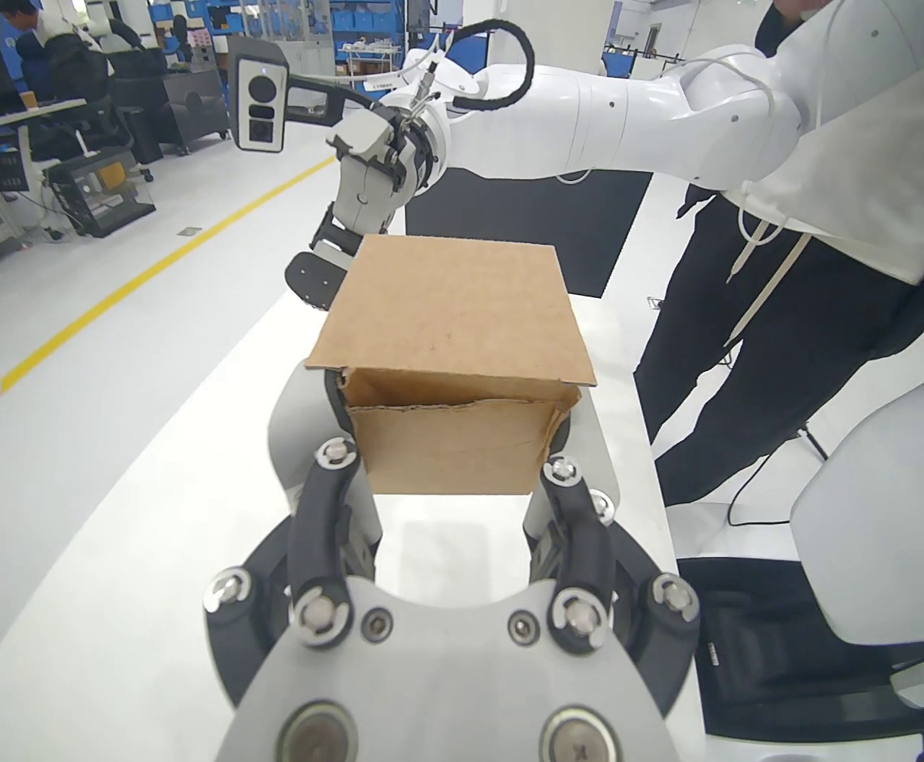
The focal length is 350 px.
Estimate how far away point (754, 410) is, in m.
0.69
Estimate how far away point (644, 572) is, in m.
0.07
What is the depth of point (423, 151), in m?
0.28
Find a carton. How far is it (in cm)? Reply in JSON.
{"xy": [448, 316], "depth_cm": 11.3}
